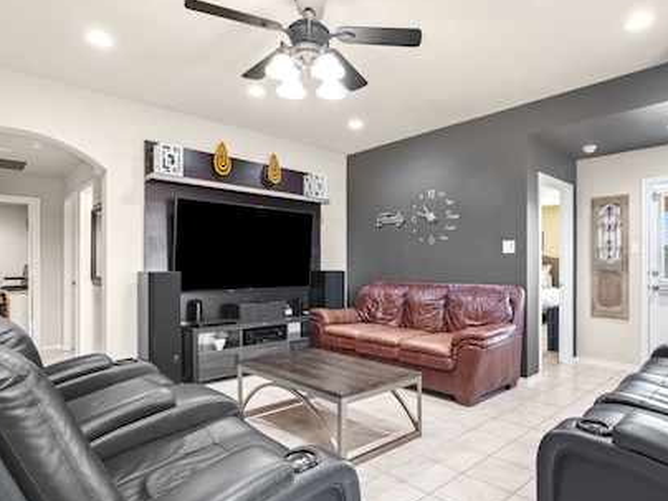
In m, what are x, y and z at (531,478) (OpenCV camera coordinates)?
(1.10, 1.27, 2.21)

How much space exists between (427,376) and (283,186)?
2.81 metres

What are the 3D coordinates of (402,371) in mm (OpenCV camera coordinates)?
(483, 825, 2838)

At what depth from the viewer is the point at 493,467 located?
7.78 ft

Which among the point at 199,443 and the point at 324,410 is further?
the point at 324,410

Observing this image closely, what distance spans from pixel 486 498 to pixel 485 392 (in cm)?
161

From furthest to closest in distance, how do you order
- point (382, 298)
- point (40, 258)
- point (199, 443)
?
point (40, 258) > point (382, 298) > point (199, 443)

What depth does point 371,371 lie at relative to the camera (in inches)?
113

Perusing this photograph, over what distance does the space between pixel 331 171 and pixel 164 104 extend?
2.27 meters

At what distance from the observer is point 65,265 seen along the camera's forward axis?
22.3ft

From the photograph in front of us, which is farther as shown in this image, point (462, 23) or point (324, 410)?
point (324, 410)

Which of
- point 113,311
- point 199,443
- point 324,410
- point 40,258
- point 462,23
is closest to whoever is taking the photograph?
point 199,443

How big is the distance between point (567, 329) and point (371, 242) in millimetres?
2685

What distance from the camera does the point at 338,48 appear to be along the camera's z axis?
325cm

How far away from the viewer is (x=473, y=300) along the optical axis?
4.20 metres

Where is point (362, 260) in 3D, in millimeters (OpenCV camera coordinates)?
(438, 150, 5863)

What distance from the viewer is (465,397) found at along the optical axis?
3.40 meters

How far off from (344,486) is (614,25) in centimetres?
319

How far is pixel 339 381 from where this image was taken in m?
2.64

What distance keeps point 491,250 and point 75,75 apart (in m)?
4.11

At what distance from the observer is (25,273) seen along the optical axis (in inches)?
301

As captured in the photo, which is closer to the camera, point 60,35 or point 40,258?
point 60,35

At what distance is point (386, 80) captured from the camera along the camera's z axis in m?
3.72
